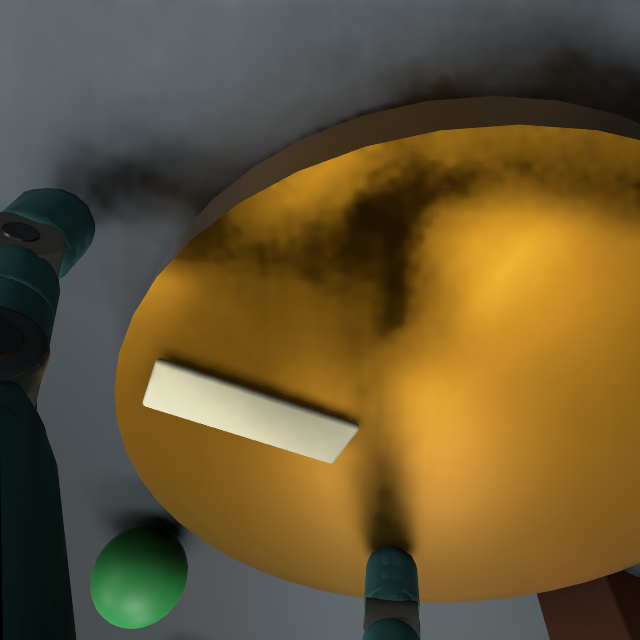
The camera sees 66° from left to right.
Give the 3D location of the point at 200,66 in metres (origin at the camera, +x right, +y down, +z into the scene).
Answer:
(-0.032, -0.069, 0.134)

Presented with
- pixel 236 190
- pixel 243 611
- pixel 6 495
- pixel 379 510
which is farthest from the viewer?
pixel 243 611

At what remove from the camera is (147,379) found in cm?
16.0

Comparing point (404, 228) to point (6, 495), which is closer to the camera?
point (6, 495)

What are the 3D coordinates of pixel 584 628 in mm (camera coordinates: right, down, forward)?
(147, 171, 274)

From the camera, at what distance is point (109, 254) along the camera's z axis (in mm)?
172

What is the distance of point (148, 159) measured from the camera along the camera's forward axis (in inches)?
5.94

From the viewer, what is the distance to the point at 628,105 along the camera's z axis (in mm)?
135

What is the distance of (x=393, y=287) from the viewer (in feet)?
0.43

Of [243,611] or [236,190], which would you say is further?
[243,611]

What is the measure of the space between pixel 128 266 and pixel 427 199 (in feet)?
0.36

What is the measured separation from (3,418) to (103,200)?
10.2 centimetres

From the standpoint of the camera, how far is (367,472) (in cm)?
18.0

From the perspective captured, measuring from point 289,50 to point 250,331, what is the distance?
77mm

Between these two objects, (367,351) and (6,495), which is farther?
(367,351)

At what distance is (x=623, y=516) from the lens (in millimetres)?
192

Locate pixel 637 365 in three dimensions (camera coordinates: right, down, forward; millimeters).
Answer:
(93, 13, 144)

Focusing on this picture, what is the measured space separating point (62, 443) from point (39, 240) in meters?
0.15

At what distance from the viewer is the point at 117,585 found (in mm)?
246

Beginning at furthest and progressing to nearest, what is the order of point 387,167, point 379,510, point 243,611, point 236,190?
point 243,611, point 379,510, point 236,190, point 387,167

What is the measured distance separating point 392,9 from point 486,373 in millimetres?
102

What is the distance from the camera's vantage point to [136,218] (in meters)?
0.16

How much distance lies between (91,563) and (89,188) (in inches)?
10.30
